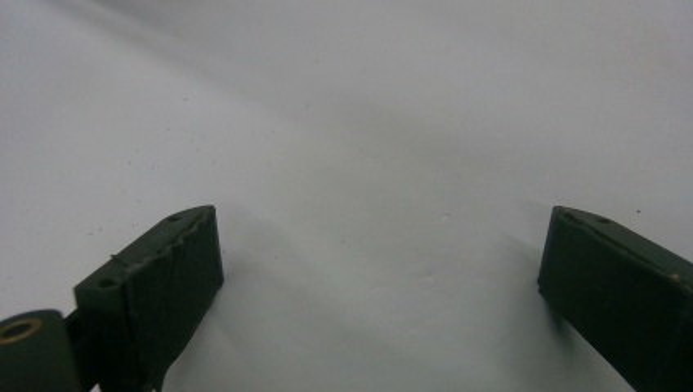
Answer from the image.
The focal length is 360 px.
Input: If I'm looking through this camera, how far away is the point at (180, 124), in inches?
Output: 5 inches
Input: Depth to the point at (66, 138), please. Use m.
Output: 0.13 meters
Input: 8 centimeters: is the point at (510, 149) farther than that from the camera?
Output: Yes
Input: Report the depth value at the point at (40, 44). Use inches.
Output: 6 inches
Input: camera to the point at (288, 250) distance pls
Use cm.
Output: 11 centimeters
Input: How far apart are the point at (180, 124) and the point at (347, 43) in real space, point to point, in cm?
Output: 7 centimeters
